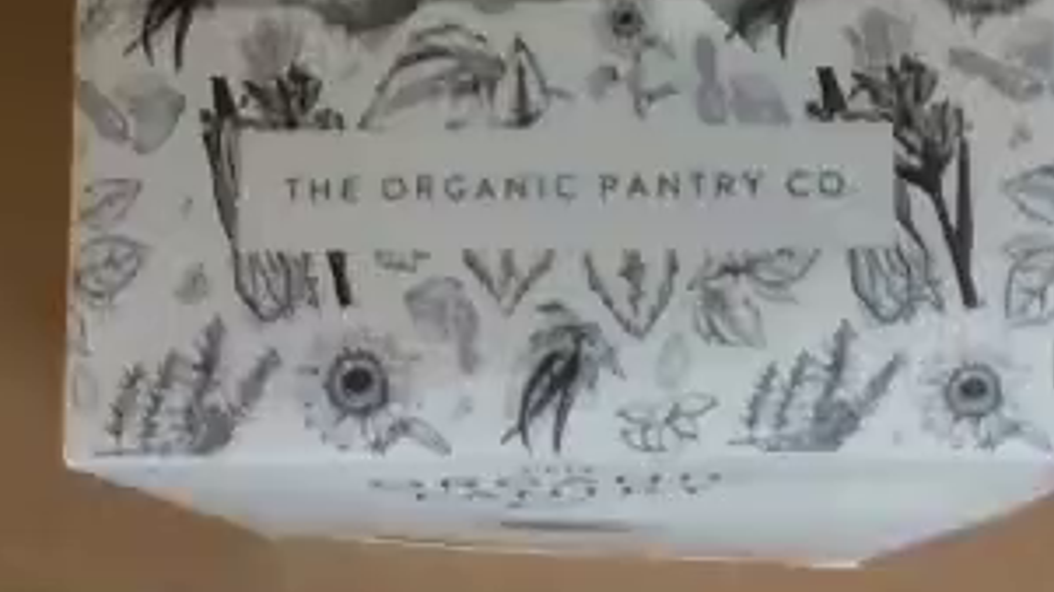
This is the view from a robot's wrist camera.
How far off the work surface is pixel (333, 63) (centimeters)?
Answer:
18.8 cm
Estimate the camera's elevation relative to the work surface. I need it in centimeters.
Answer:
43.0 cm
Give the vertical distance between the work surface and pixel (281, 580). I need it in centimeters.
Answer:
0.0 cm
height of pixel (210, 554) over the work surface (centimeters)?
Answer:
0.0 cm
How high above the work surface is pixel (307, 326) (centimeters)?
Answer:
18.5 cm
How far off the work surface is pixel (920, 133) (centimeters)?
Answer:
19.2 cm
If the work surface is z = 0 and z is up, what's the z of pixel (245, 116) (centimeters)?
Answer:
18.6 cm
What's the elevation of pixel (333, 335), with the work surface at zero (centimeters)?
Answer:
18.5 cm
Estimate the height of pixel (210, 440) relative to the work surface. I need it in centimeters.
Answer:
18.3 cm
